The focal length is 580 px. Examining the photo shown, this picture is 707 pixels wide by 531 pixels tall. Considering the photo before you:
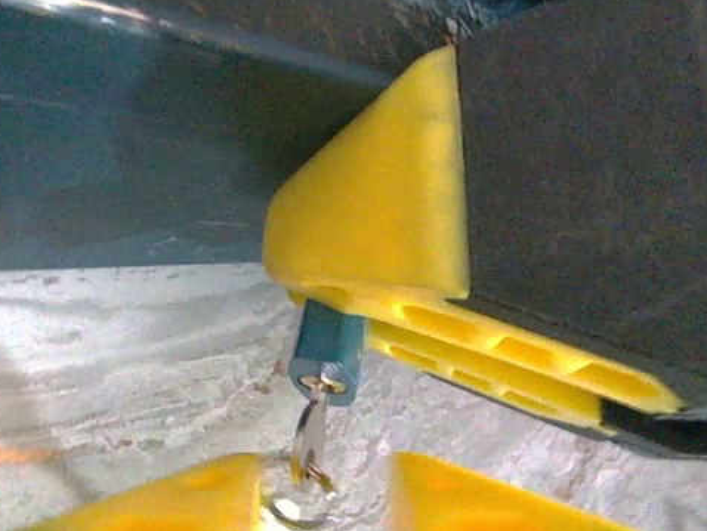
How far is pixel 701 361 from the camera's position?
0.203 ft

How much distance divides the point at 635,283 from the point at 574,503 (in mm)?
176

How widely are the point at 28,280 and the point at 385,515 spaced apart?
0.104 metres

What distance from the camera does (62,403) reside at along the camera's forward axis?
0.352ft

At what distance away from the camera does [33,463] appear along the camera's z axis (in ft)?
0.328

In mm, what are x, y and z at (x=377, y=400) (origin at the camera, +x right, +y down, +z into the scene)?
(7, 38, 165)

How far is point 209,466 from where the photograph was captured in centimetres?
8.3

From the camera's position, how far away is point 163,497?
0.238 ft

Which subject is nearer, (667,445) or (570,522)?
(570,522)

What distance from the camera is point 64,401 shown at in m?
0.107

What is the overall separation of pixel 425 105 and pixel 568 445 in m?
0.183

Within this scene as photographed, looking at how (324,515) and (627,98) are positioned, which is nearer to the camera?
(627,98)

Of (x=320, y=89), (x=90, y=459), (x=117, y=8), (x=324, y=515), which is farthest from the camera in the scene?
(x=324, y=515)

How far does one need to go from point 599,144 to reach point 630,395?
0.103 feet

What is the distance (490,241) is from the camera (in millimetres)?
73

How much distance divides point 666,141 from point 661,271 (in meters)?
0.015

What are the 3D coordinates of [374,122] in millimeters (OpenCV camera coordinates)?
(3, -22, 89)

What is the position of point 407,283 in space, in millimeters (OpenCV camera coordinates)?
(7, 2, 74)

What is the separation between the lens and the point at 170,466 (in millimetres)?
117

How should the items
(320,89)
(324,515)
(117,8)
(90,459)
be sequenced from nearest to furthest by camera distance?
1. (117,8)
2. (320,89)
3. (90,459)
4. (324,515)

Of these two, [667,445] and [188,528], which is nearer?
[188,528]

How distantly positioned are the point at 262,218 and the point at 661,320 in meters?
0.083

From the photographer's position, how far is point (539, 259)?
7.0 centimetres
